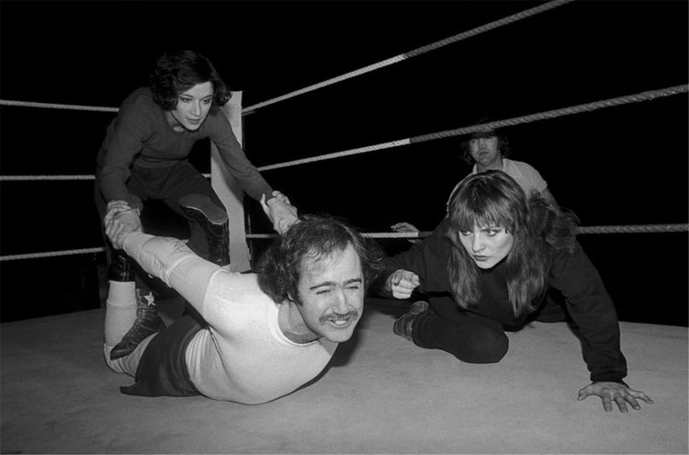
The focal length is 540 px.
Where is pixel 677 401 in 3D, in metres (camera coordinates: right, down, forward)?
(0.63, 0.33, 1.02)

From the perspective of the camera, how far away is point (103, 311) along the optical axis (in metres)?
2.05

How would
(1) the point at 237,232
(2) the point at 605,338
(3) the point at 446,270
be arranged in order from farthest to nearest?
(1) the point at 237,232 > (3) the point at 446,270 > (2) the point at 605,338

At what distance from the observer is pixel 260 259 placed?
1038 mm

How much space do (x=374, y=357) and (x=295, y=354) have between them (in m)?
0.41

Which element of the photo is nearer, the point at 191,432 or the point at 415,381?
the point at 191,432

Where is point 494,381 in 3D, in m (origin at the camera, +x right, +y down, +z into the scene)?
(0.32, 0.33, 1.16)

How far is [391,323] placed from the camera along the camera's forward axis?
1713mm

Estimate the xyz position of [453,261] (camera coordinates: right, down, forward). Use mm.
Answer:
(259, 81, 1280)

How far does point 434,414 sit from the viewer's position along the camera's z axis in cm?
101

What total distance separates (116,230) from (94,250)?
0.87 metres

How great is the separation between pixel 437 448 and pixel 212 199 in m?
1.04

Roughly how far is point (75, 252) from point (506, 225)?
1.61m

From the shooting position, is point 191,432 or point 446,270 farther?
point 446,270

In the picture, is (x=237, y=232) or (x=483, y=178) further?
(x=237, y=232)

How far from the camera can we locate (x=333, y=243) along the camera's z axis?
0.93 m

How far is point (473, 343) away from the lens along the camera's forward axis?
1260mm

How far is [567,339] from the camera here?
4.66 ft

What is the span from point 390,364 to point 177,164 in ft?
2.98

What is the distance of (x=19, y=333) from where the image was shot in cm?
177

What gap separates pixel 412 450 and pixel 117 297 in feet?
2.89

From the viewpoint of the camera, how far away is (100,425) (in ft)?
3.38

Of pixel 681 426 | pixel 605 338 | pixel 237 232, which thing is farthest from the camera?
pixel 237 232
